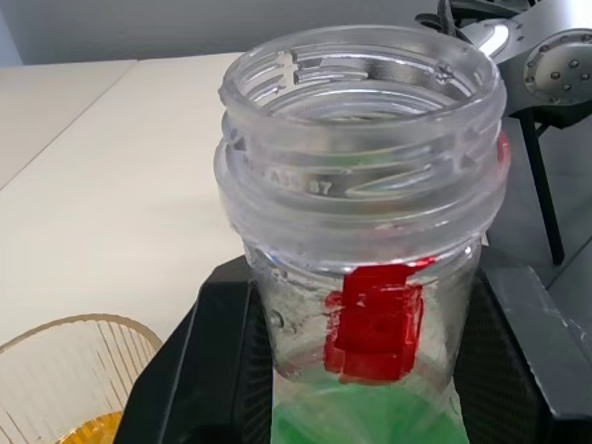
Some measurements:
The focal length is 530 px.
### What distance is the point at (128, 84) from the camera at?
62.9 centimetres

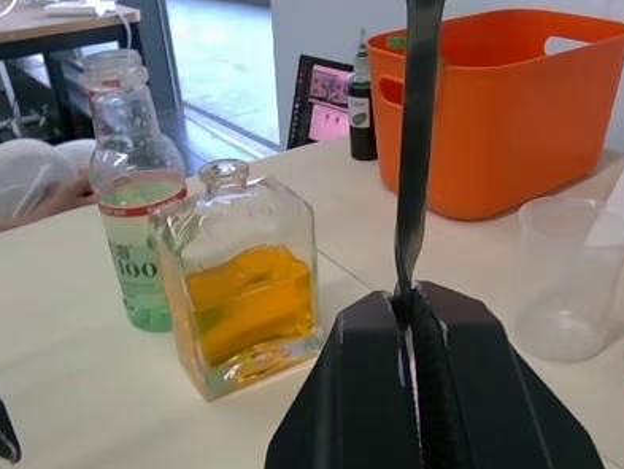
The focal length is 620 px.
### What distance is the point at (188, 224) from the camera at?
38.0 centimetres

